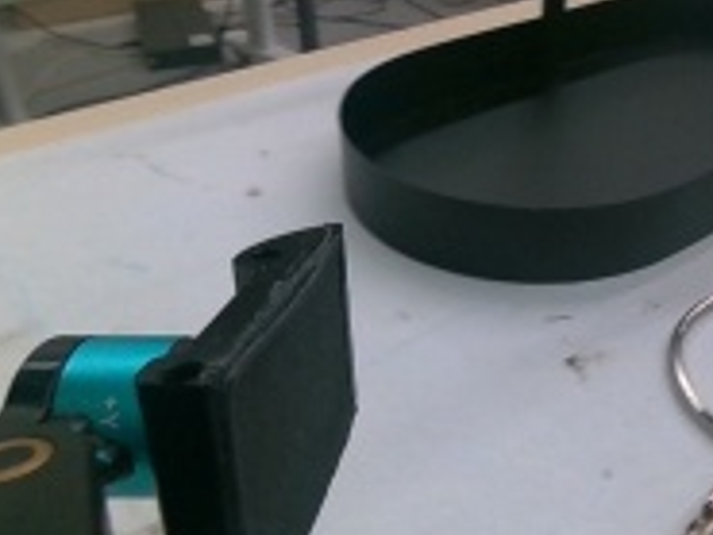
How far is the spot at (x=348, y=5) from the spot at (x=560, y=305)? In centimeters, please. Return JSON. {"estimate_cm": 238.5}
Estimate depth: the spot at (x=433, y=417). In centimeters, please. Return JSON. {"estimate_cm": 23.4}
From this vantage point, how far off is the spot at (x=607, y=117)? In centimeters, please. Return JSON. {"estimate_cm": 38.5}
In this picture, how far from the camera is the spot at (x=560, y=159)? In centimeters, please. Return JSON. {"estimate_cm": 35.2}
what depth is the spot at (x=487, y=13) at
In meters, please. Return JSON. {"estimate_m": 0.536}
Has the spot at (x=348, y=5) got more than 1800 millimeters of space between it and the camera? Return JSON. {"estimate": true}
